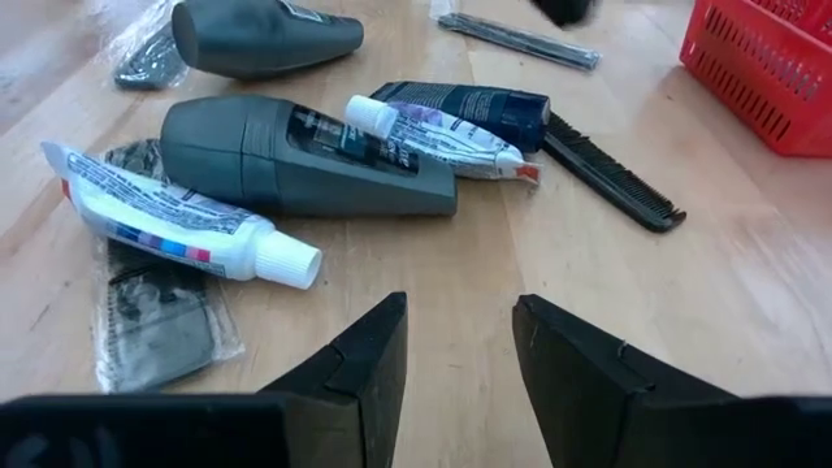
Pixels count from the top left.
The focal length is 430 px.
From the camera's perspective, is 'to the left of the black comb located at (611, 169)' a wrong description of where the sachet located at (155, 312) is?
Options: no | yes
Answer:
no
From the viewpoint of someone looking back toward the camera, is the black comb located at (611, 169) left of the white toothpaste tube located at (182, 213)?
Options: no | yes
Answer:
yes
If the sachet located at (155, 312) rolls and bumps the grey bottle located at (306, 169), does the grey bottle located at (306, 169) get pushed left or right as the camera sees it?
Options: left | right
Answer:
right
